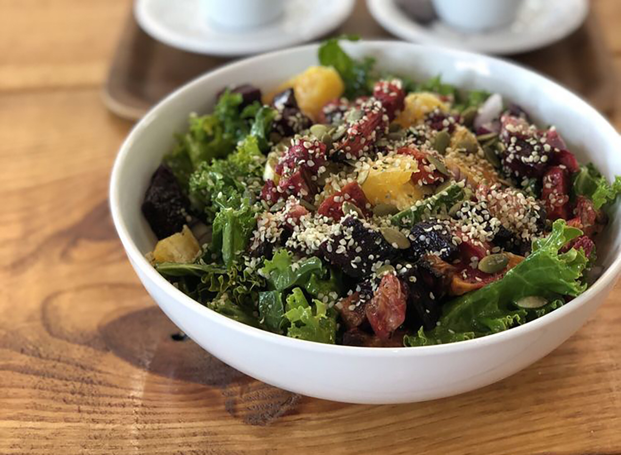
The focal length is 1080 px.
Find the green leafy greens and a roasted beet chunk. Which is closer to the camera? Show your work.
Green leafy greens: pixel (510, 289), depth ≈ 39.1 cm
Roasted beet chunk: pixel (165, 203), depth ≈ 44.6 cm
Depths: 39.1 < 44.6
Closer to the camera: green leafy greens
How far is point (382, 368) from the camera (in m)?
0.365
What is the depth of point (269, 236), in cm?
40.6
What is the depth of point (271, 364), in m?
0.379
